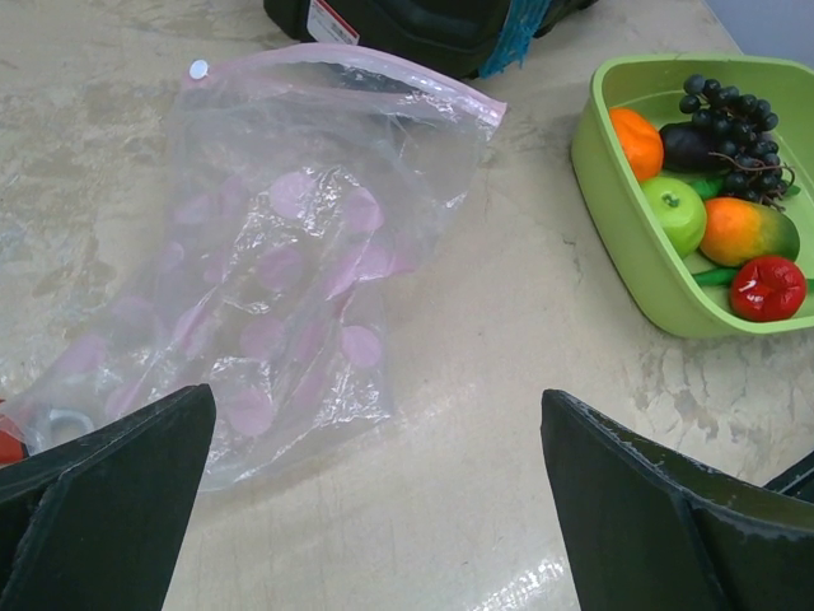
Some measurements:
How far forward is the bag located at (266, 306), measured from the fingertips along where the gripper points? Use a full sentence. The remaining forward travel before the fingers are even with the bag located at (266, 306) is 11.4 cm.
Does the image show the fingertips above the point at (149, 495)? Yes.
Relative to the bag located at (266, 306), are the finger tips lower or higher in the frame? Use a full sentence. The finger tips are lower in the frame.
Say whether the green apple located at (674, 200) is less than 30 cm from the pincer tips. no
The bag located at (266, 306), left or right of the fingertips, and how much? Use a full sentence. The side-to-side move that centers the gripper on the bag located at (266, 306) is 6.5 cm left.
